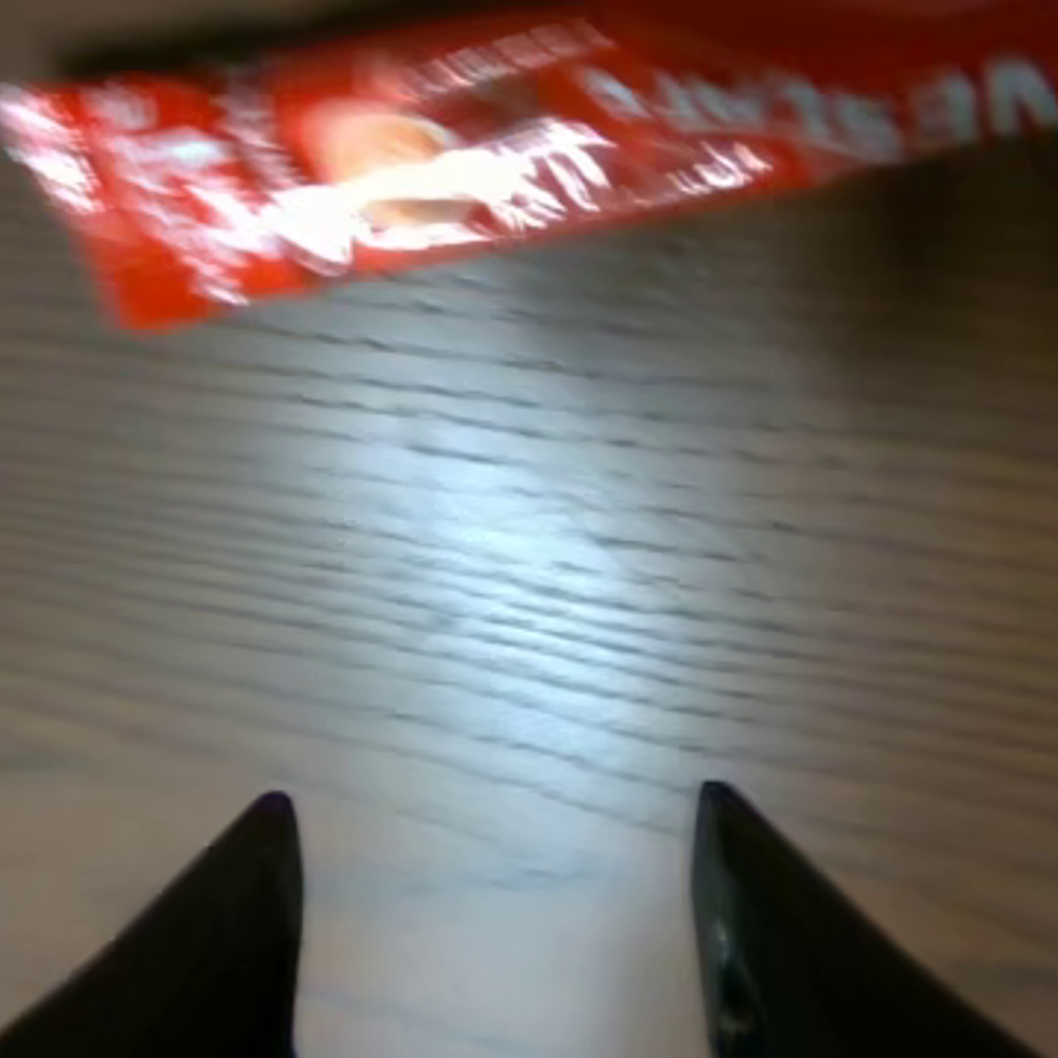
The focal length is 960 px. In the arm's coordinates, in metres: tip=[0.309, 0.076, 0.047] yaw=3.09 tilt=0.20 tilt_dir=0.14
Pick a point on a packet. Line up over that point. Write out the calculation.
Packet: at (395, 148)
Spot straight below the gripper: (560, 577)
Error right in the picture ≈ -0.019 m
Error up in the picture ≈ 0.063 m
Picture right, in the arm's axes = (cos(yaw), sin(yaw)) = (cos(3.09), sin(3.09)) = (-0.999, 0.052)
Picture up, in the arm's axes = (-sin(yaw), cos(yaw)) = (-0.052, -0.999)
Move = error right * picture right + error up * picture up = -0.019 * (-0.999, 0.052) + 0.063 * (-0.052, -0.999) = (0.016, -0.064) m
New position = tip + move = (0.309, 0.076) + (0.016, -0.064) = (0.325, 0.012) m
Distance to move = sqrt(0.016^2 + (-0.064)^2) = 0.066 m
Already lined up (within 0.02 m)? 0.066 >= 0.02, so no
